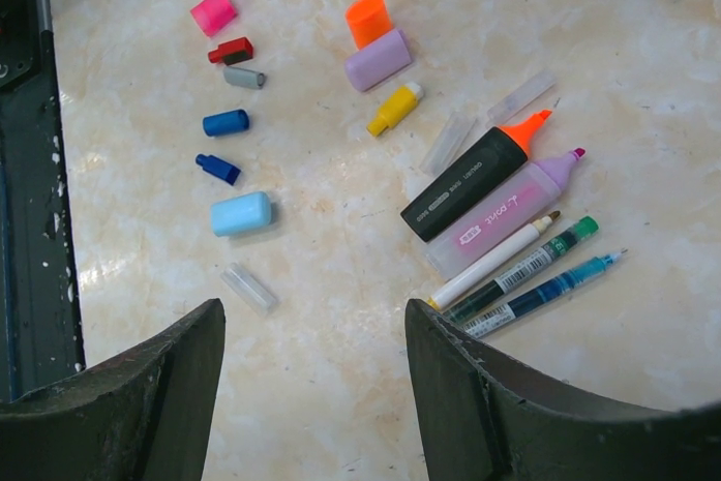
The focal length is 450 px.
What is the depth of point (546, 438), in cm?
5.7
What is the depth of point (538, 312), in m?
0.24
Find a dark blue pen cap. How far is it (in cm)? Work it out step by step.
Pixel: (228, 122)
Edges: (203, 128), (248, 118)
Apparent size = √((248 - 203)² + (128 - 118)²) = 46 px
True size ≈ 3.4 cm
Distance = focal length × true size / apparent size = 450 × 3.4 / 46 = 33.3 cm
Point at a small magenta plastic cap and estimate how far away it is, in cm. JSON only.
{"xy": [209, 18], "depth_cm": 34.8}
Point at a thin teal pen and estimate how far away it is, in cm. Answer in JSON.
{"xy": [590, 269], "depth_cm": 22.7}
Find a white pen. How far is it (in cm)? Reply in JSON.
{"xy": [529, 233], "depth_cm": 23.9}
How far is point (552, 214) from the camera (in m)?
0.24
